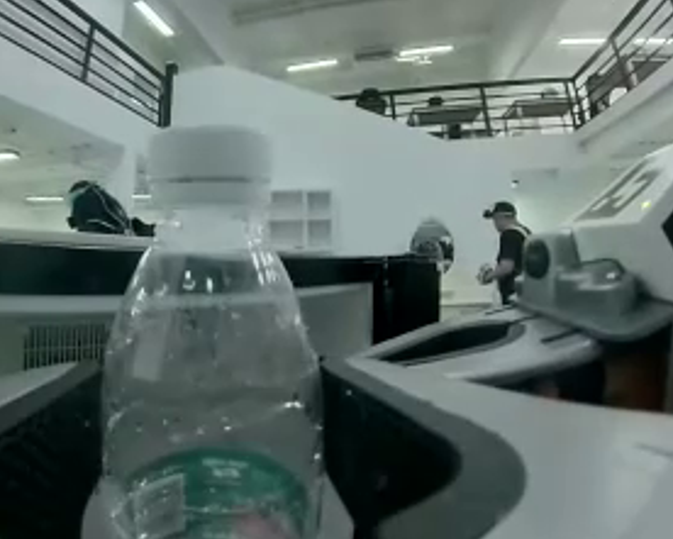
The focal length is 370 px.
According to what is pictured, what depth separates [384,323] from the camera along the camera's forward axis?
1.102ft

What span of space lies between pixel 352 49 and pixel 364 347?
8.219 m

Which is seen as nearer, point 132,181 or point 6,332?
point 6,332

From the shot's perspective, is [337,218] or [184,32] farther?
[184,32]

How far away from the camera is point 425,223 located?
4020 millimetres

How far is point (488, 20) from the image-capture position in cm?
632.8

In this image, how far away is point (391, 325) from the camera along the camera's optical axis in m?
0.332

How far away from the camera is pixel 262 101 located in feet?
13.559

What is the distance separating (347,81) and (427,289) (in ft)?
27.776

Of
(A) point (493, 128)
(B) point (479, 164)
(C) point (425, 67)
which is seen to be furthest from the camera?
(C) point (425, 67)

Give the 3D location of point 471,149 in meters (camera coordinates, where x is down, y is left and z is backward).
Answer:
(-1.261, -1.563, -4.091)

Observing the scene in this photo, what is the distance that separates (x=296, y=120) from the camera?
4.096 m

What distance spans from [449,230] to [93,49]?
4.327 meters

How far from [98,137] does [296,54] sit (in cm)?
557.2

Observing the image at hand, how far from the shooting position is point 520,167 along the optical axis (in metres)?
5.190

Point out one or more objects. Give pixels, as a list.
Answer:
- green label (210,532)

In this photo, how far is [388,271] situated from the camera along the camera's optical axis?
0.330 meters

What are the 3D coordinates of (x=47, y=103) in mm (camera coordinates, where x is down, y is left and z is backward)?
(-1326, 2353, -2189)
